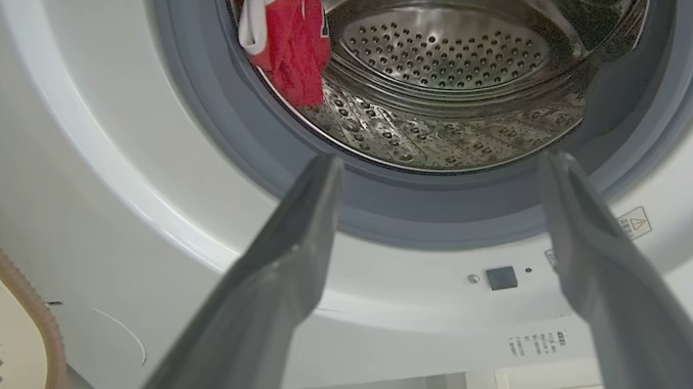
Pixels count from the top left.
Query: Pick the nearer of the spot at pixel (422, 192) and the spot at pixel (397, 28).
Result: the spot at pixel (422, 192)
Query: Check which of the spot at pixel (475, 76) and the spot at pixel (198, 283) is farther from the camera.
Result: the spot at pixel (475, 76)
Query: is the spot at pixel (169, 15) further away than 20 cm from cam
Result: yep
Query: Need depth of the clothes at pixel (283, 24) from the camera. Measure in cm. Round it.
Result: 42 cm
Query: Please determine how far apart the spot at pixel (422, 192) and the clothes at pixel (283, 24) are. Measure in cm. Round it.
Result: 18 cm
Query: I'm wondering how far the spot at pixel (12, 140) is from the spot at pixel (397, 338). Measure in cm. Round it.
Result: 33 cm
